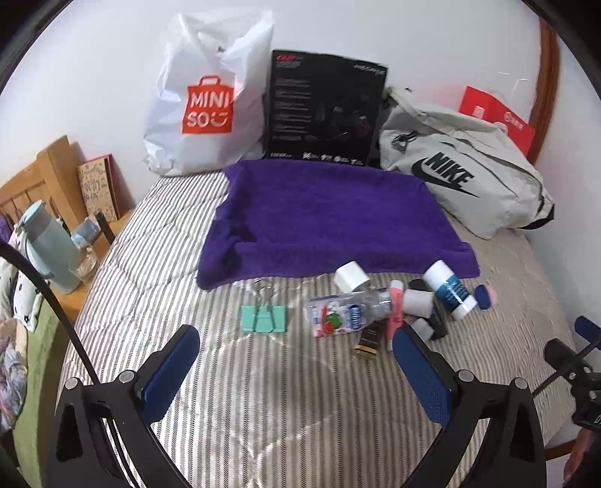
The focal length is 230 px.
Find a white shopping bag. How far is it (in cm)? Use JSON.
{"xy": [205, 121], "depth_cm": 30.4}
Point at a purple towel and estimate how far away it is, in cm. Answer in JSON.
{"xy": [289, 219], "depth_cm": 32.0}
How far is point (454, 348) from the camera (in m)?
0.209
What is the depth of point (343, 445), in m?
0.147
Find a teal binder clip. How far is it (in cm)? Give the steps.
Location: (259, 317)
Endpoints: (241, 305), (281, 305)
Apparent span = 281 − 241 = 40 px
Real span ≈ 4.0 cm
Distance = focal length × real span ÷ apparent span = 230 × 4.0 ÷ 40 = 23.0 cm
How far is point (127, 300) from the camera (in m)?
0.219
